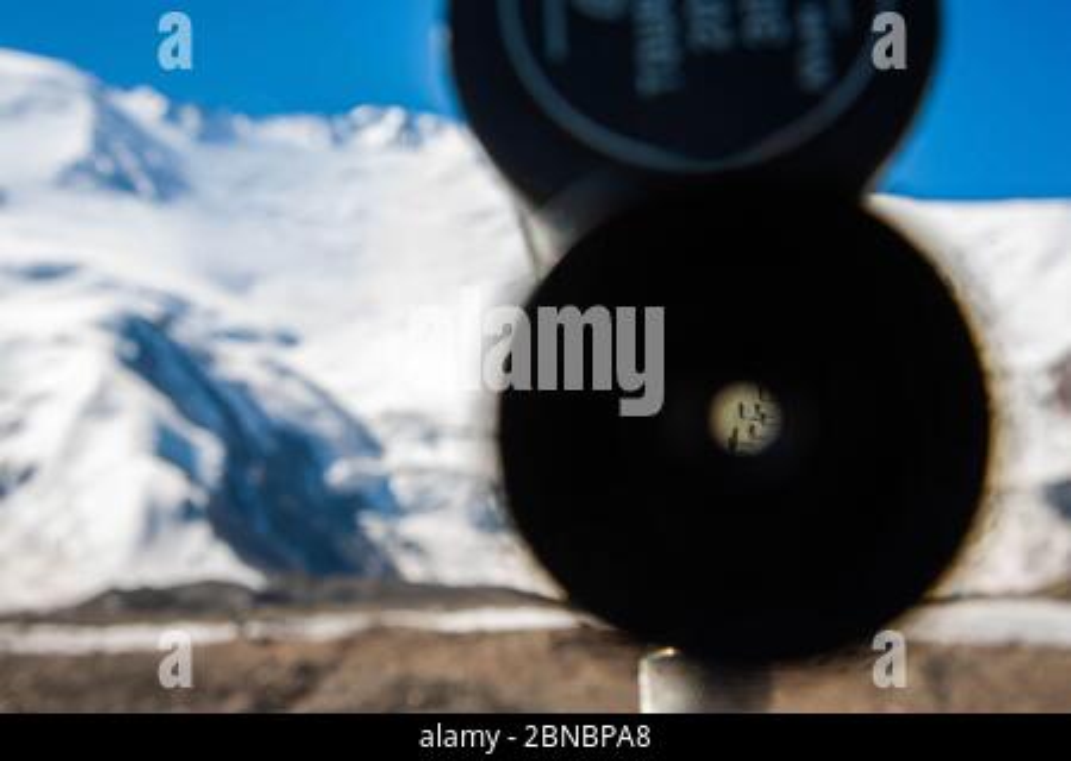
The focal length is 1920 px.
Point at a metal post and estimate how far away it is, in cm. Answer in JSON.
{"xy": [700, 686], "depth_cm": 25.4}
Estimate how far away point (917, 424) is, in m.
0.226
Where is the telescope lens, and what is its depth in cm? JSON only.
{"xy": [753, 429], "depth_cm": 23.6}
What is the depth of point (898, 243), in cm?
21.5
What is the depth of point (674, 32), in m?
0.292
